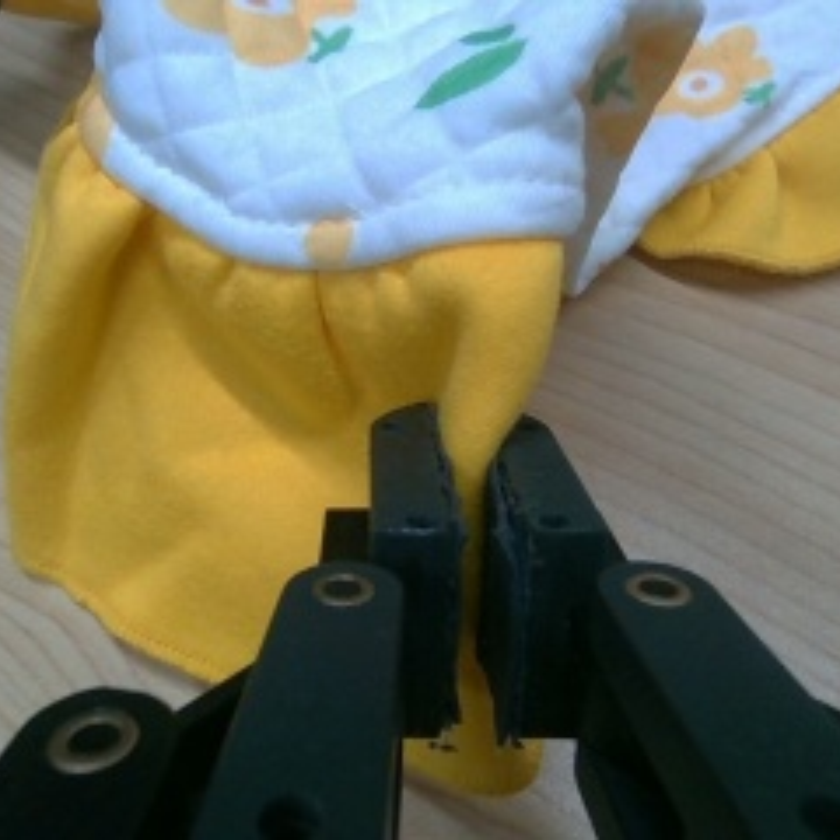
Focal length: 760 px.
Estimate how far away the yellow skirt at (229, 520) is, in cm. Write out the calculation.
Actual size ~ 6.0 cm
Opposite edges: (192, 672), (291, 271)
Size in pixels = sqrt((291 - 192)**2 + (672 - 271)**2) = 413 px
Distance from the camera = focal length * actual size / size in pixels = 760 * 6.0 / 413 = 11.0 cm
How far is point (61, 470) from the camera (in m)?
0.13
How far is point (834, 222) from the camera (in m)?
0.15
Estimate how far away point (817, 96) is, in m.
0.15
